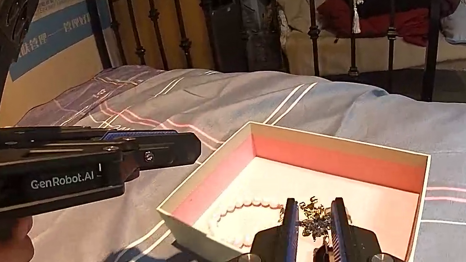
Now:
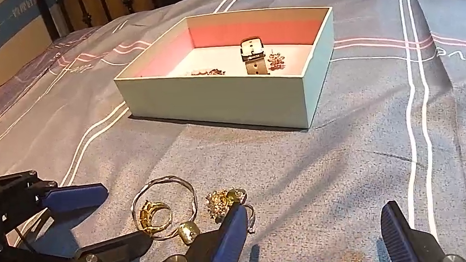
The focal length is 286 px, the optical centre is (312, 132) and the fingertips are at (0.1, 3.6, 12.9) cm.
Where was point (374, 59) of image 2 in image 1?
[464, 226]
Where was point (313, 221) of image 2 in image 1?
out of view
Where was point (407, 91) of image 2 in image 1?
out of view
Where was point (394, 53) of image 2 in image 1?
out of view
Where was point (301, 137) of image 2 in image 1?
out of view
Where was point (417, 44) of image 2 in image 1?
out of view
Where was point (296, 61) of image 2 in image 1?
[383, 213]
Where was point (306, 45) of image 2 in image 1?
[392, 191]
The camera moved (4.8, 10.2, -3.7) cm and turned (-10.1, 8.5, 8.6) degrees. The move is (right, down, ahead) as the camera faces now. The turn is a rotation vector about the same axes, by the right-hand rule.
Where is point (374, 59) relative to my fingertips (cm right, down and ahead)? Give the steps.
Same point in image 1: (464, 226)
Lens distortion: too large to triangulate
Estimated depth ≈ 29.1 cm
Right of the camera ≈ 6.6 cm
Down from the camera ≈ -7.7 cm
From the fingertips = (right, down, depth) - fingertips = (6.6, -7.7, 29.1) - (0.1, 3.6, 12.9) = (6.5, -11.3, 16.2) cm
Between the fingers? no
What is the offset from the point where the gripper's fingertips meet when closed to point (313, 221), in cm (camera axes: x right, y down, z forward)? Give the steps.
Same point in image 1: out of view, so can't triangulate
Estimated depth ≈ 15.4 cm
Right of the camera ≈ 0.1 cm
Down from the camera ≈ 5.0 cm
From the fingertips = (right, down, depth) - fingertips = (0.1, 5.0, 15.4) - (0.1, 3.6, 12.9) = (0.0, 1.4, 2.5) cm
Between the fingers? no
